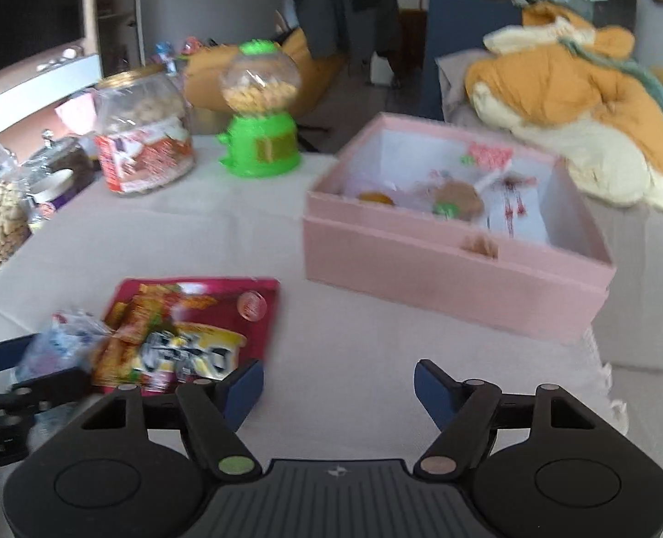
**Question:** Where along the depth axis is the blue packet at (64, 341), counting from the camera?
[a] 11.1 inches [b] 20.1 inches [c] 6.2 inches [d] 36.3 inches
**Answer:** [c] 6.2 inches

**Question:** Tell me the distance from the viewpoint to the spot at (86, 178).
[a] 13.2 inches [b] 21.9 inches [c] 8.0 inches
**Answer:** [b] 21.9 inches

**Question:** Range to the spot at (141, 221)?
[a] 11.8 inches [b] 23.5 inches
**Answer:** [a] 11.8 inches

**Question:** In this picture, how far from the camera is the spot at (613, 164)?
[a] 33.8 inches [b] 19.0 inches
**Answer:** [b] 19.0 inches

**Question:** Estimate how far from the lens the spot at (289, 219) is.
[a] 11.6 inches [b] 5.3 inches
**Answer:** [a] 11.6 inches

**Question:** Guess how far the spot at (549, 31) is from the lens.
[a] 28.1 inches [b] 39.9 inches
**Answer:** [a] 28.1 inches

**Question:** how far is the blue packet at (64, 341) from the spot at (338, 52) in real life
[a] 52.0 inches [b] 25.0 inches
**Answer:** [a] 52.0 inches

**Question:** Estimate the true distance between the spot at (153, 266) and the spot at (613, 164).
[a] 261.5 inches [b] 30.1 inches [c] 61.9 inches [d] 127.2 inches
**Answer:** [b] 30.1 inches

